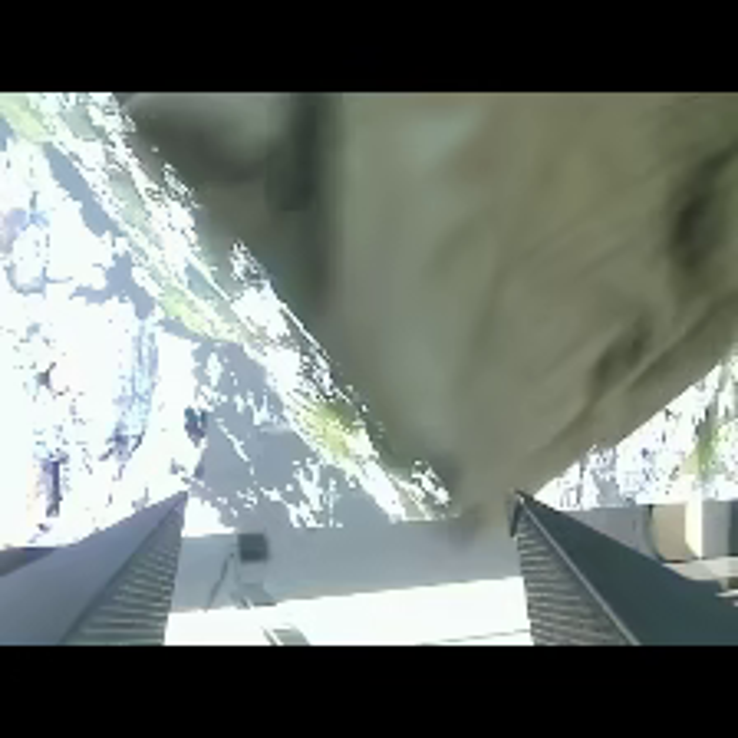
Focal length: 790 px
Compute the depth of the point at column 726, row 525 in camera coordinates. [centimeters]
roughly 44.0 centimeters
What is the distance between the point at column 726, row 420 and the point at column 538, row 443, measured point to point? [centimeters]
roughly 14.0 centimeters
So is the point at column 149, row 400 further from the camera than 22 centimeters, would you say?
yes
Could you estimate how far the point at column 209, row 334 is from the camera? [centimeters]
roughly 35.2 centimeters
